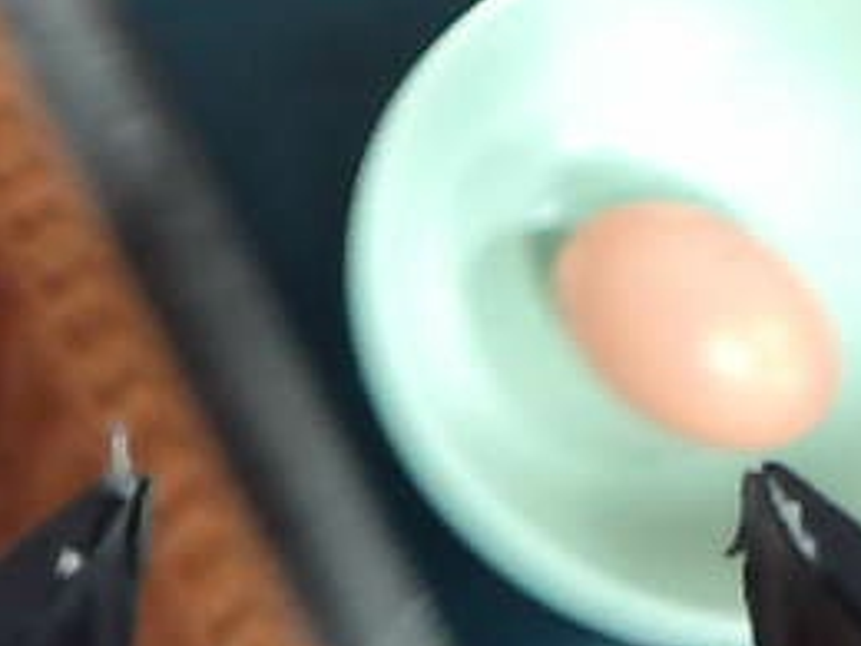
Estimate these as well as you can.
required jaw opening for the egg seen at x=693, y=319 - 6.2 centimetres
